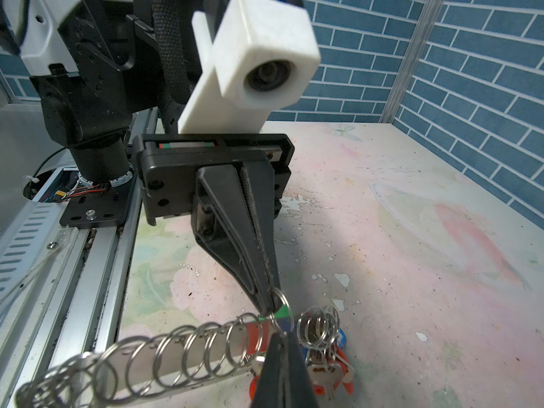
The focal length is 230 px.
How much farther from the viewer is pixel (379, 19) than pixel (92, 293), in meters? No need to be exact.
Approx. 0.39 metres.
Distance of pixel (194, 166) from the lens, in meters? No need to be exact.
Approx. 0.12 metres.
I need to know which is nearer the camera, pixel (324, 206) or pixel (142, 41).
Pixel (142, 41).
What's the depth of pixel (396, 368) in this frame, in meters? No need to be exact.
Approx. 0.22 metres.
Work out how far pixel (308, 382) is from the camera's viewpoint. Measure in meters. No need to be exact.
Approx. 0.07 metres.
